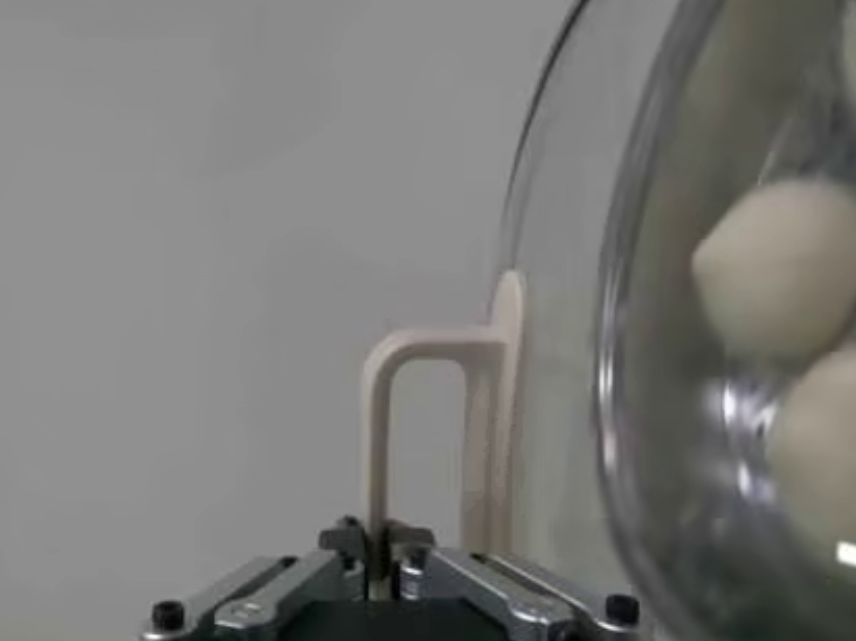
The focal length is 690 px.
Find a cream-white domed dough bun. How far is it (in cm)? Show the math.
Position in the image: (782, 261)
Edge pixels: (782, 182), (782, 356)
Apparent size = 356 − 182 = 174 px
Real size ≈ 7.5 cm
Distance = focal length × real size / apparent size = 690 × 7.5 / 174 = 29.7 cm
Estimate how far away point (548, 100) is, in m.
0.534
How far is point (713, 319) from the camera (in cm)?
31.3
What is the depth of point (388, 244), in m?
0.541
